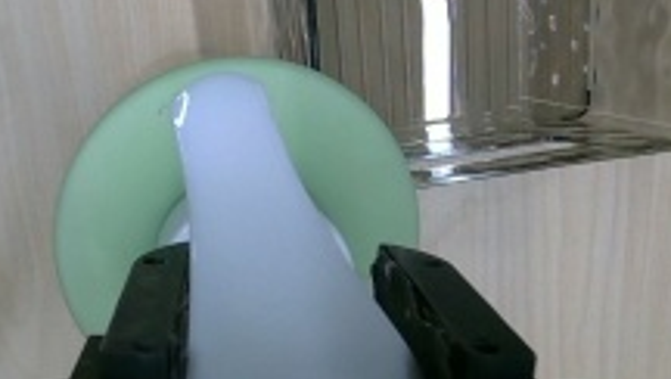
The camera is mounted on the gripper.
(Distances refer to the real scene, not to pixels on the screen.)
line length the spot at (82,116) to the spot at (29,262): 7.6cm
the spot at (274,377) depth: 8.0cm
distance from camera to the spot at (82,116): 30.1cm
